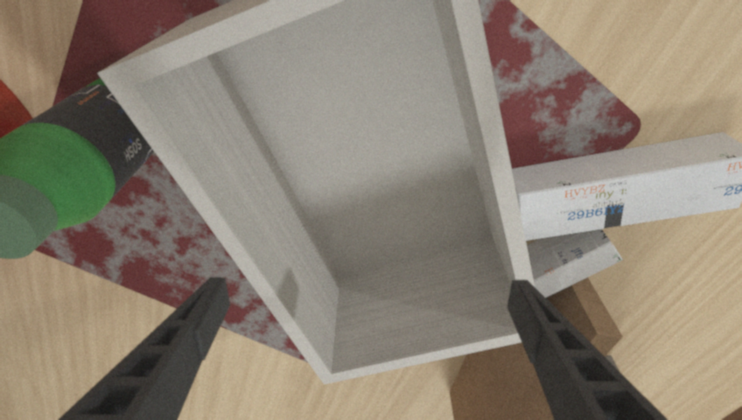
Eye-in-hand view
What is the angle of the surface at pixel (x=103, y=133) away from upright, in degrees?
0

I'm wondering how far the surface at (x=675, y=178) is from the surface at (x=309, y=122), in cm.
20

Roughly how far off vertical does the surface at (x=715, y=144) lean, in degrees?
0

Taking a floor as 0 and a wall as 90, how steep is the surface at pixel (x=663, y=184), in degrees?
0

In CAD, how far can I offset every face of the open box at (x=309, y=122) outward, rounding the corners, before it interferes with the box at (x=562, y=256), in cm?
2

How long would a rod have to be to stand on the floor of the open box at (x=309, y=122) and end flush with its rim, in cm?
8

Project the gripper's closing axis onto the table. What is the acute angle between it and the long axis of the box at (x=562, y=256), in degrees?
40

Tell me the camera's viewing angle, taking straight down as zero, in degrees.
35

